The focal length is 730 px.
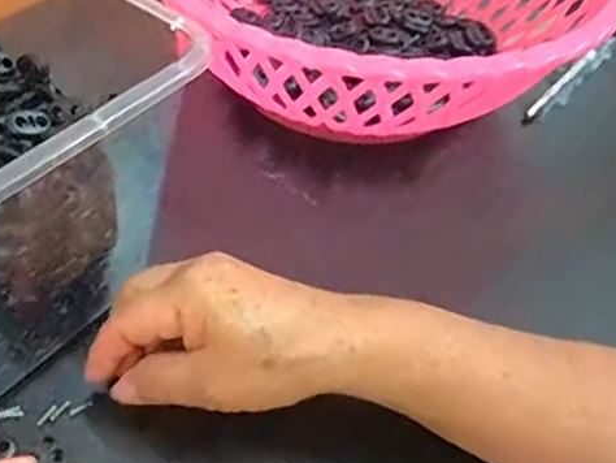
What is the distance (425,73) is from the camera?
36.8 cm

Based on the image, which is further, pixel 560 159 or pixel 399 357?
pixel 560 159

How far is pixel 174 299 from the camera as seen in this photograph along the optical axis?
0.980 ft

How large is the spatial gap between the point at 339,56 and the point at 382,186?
0.809 meters

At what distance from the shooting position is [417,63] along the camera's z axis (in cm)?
36.7

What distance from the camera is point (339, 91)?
1.287 feet

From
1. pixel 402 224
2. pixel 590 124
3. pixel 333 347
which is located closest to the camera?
pixel 333 347

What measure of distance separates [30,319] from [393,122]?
22.8 centimetres

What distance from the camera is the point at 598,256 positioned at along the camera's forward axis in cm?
116.8

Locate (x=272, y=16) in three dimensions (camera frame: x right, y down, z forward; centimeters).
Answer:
(-2.7, -15.5, 52.6)

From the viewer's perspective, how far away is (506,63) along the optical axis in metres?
0.375

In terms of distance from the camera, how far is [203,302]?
0.295 m

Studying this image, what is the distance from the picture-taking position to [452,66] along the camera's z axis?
1.208 ft

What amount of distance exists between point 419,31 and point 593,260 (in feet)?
2.495

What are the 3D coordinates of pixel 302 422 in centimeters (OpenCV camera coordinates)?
(-0.4, 8.7, 33.8)

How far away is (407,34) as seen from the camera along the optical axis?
20.44 inches

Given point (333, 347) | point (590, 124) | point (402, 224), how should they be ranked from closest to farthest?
1. point (333, 347)
2. point (590, 124)
3. point (402, 224)

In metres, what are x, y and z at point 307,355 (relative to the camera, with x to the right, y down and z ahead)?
(-0.001, 0.050, 0.297)

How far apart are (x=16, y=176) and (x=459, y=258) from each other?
1053mm

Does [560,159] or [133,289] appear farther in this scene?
[560,159]

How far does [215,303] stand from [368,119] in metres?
0.171

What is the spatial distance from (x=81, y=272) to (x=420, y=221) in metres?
0.914
